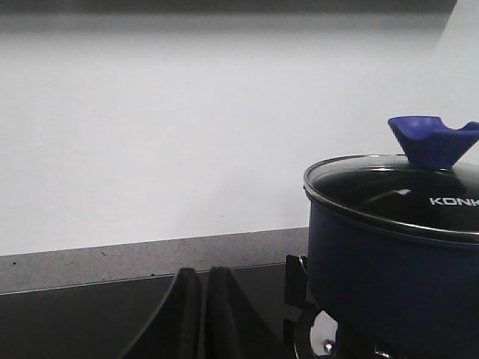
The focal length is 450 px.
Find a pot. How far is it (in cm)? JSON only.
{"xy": [402, 264], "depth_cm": 26.0}
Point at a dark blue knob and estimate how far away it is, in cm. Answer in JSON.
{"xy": [431, 145], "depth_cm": 29.6}
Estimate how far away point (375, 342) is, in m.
0.29
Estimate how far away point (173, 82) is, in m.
0.53
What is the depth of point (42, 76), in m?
0.50
